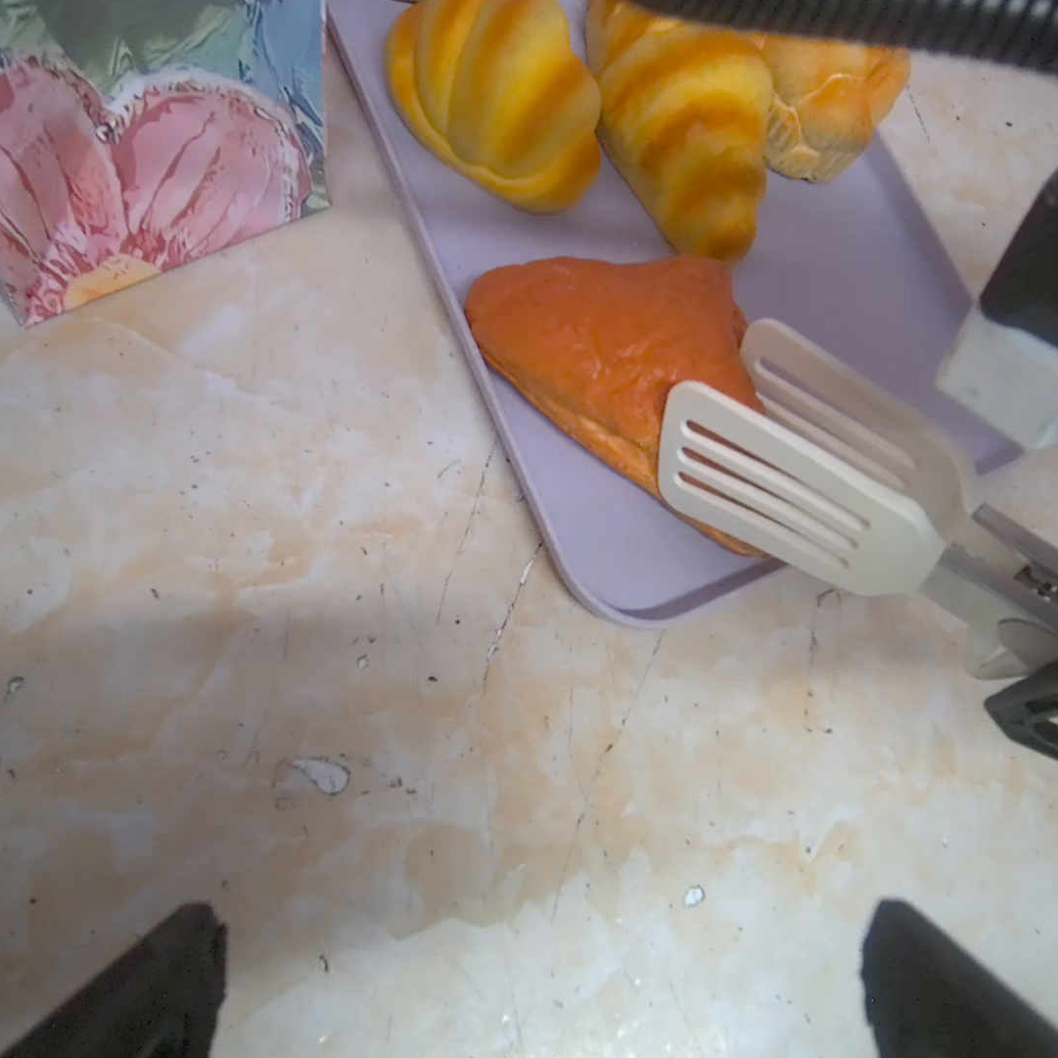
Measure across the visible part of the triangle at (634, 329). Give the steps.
True span ≈ 8.6 cm
Edge pixels: (538, 411), (717, 261)
Span in pixels = √((717 − 538)² + (411 − 261)²) = 234 px
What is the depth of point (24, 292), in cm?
19.6
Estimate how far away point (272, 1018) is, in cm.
17.4
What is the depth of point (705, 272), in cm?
24.0
